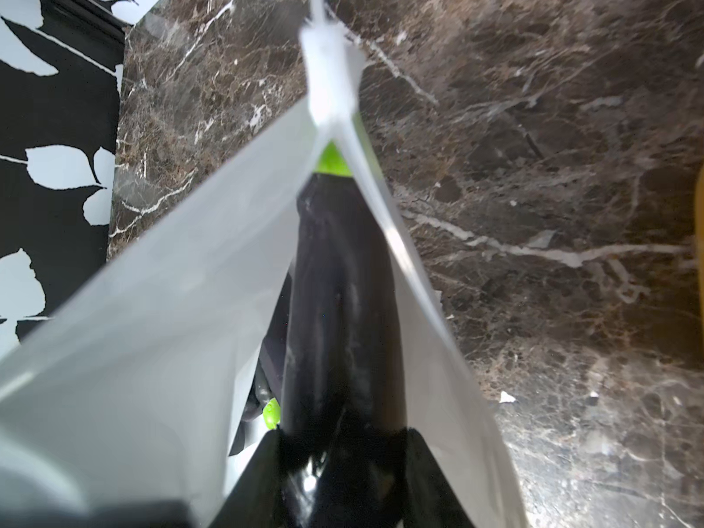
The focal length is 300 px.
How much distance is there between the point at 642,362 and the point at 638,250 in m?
0.05

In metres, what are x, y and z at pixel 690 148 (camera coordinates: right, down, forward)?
(0.149, -0.047, 0.139)

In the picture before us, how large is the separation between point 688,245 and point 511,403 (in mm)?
103

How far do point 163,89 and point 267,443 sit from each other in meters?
0.52

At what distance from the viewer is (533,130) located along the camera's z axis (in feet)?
0.56

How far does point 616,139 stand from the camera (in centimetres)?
15.3

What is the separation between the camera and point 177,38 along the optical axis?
0.41 m

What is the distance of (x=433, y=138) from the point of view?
0.664ft

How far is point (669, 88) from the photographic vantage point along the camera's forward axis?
0.14 metres

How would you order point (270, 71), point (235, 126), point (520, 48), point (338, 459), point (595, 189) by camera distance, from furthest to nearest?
point (235, 126)
point (270, 71)
point (520, 48)
point (595, 189)
point (338, 459)

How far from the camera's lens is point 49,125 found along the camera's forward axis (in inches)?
18.93

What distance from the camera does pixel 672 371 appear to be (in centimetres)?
13.6

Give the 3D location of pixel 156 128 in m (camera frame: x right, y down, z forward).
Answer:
(-0.292, -0.188, 0.433)

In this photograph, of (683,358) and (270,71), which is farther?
(270,71)

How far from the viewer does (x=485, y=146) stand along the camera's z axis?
0.606ft

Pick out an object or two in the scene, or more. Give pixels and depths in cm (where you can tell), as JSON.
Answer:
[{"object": "table", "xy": [538, 183], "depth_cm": 16.8}, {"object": "eggplant", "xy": [341, 296]}]

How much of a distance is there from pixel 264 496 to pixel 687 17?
24.2 centimetres

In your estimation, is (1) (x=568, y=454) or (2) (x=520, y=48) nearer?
(1) (x=568, y=454)
